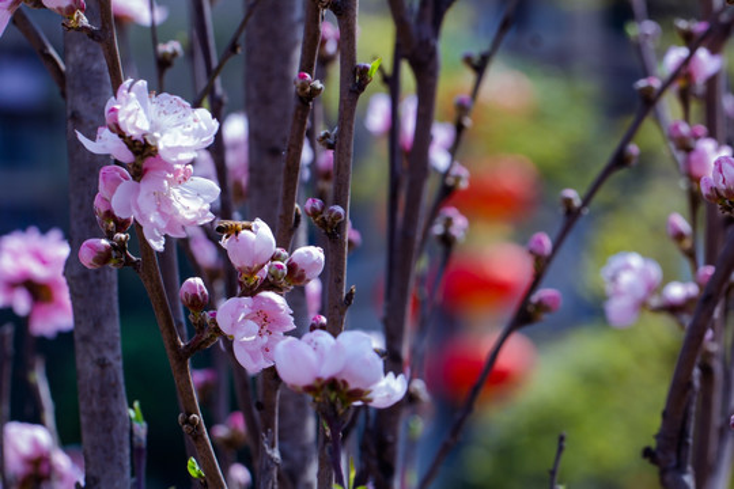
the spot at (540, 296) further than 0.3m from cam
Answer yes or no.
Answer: Yes
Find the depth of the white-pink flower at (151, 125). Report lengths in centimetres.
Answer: Its depth is about 39cm.
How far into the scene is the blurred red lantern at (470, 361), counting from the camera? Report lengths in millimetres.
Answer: The blurred red lantern at (470, 361) sits about 3961mm away.
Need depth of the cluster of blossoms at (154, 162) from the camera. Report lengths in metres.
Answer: About 0.40m.
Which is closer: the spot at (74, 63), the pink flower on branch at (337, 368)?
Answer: Looks like the pink flower on branch at (337, 368).
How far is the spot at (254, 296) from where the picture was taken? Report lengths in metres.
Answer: 0.40m from the camera.
